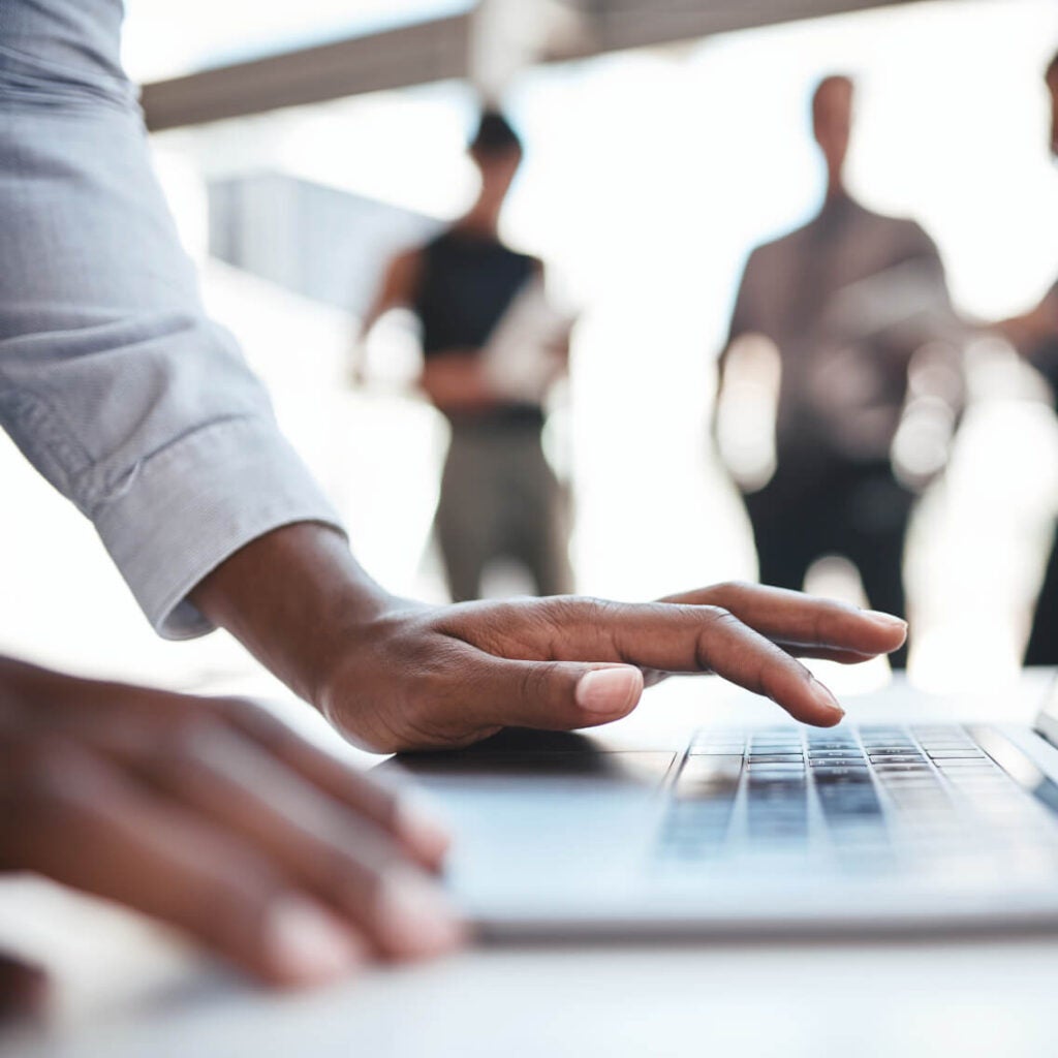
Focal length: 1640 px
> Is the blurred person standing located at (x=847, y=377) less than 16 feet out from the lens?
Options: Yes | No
Yes
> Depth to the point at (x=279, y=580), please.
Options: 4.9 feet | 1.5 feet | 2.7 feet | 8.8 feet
4.9 feet
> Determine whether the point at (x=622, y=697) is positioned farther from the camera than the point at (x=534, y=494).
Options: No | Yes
No
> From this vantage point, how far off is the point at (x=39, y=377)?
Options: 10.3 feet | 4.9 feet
4.9 feet
